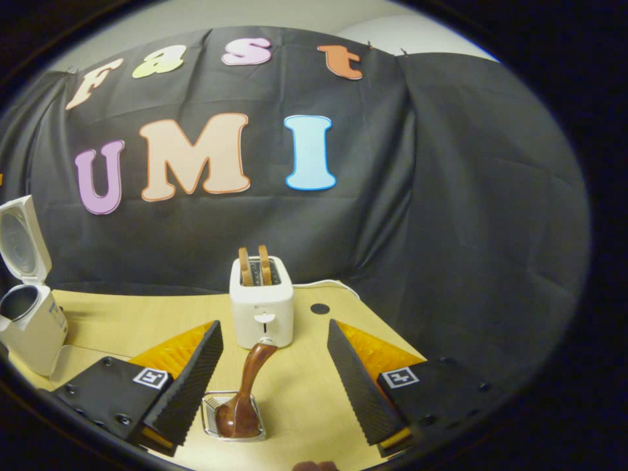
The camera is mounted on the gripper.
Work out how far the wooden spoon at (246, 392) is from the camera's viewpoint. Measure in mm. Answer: Approximately 202 mm.
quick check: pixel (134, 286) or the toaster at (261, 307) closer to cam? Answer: The toaster at (261, 307).
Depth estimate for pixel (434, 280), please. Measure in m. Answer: Approximately 0.729 m.
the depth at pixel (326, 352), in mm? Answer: Approximately 424 mm.
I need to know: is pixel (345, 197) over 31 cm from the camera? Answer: Yes.
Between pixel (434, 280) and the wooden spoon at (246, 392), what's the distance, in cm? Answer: Approximately 77.9 cm.
